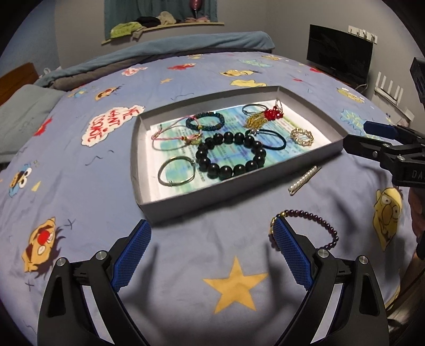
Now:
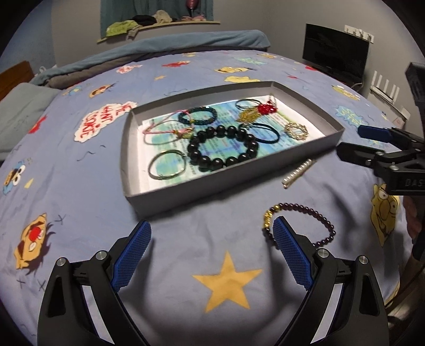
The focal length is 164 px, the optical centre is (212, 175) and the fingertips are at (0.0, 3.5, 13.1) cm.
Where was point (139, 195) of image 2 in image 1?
[151, 203]
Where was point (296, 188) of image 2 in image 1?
[301, 195]
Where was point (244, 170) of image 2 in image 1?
[252, 178]
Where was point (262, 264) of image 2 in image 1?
[268, 269]
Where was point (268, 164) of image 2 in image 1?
[275, 172]
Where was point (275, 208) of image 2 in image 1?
[281, 215]
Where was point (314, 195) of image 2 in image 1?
[318, 201]
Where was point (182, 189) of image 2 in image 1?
[192, 197]
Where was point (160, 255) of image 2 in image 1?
[171, 260]
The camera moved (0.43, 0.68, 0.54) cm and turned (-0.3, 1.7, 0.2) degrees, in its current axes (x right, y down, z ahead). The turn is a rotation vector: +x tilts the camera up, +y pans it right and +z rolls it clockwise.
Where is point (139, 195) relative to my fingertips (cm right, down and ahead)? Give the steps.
Match in image 1: (151, 203)
Lens distortion: small
Without the rotation = (151, 203) rotated by (0.3, -1.7, -0.2) degrees = (146, 203)
Disparity in y = 203 - 195 = 8 px, too small to triangulate
Depth ≈ 12.1 cm
Right of the camera ≈ -5.8 cm
Down from the camera ≈ 1.6 cm
Offset = (right, down, depth) - fingertips = (-5.8, 1.6, 12.1) - (0.0, 3.5, 13.1) = (-5.8, -1.9, -1.0) cm
Between the fingers? no
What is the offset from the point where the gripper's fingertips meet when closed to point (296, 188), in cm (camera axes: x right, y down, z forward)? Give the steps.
Match in image 1: (301, 195)
Lens distortion: too large to triangulate
Depth ≈ 15.7 cm
Right of the camera ≈ 8.9 cm
Down from the camera ≈ 1.4 cm
Offset = (right, down, depth) - fingertips = (8.9, 1.4, 15.7) - (0.0, 3.5, 13.1) = (8.9, -2.1, 2.6) cm
Between the fingers? no
